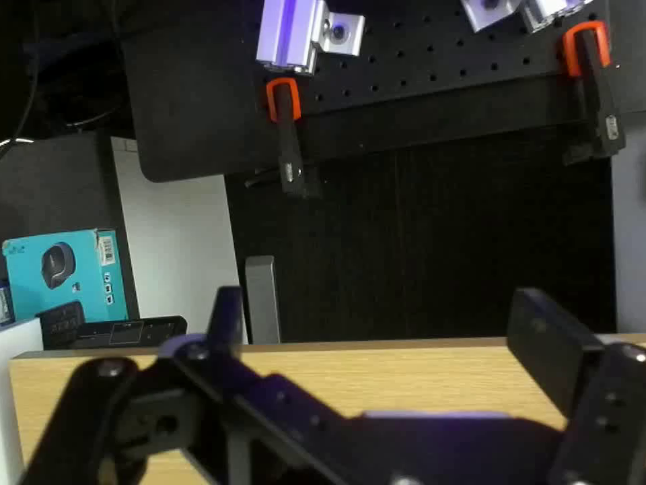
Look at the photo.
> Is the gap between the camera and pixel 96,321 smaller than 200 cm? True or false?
True.
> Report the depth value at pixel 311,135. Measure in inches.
18.7 in.
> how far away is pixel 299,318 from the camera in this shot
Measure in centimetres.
135.4 cm.
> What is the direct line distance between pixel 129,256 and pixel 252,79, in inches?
17.4 in.
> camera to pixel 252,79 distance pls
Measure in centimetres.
48.7 cm.
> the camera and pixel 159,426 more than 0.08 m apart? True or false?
True.
